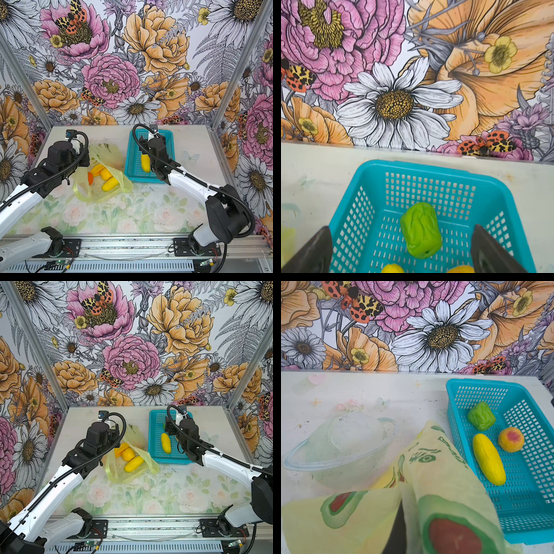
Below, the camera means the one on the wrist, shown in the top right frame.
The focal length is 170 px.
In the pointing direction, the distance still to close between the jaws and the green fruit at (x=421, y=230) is 12 cm.
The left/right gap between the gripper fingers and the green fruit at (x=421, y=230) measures 3 cm to the right.
